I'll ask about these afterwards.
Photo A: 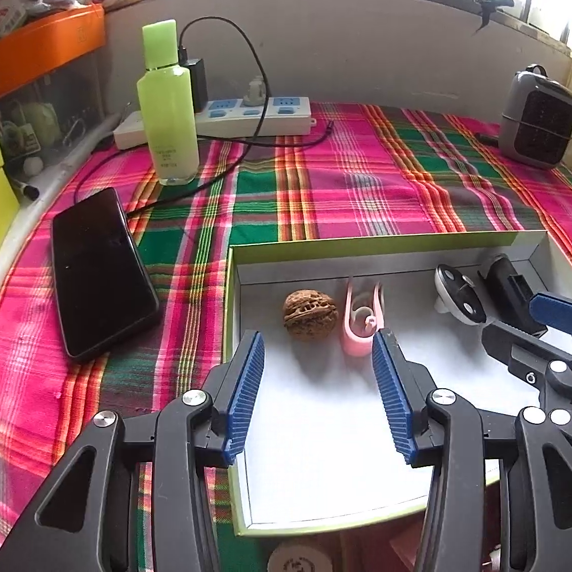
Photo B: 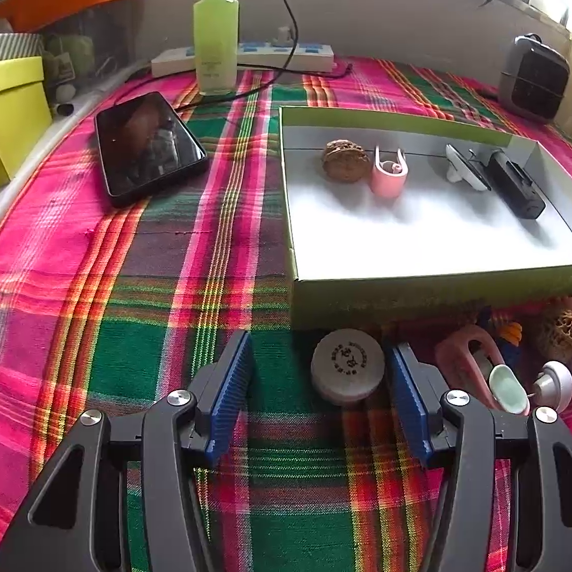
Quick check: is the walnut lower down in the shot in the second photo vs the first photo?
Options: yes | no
no
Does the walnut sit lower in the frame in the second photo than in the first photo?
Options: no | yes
no
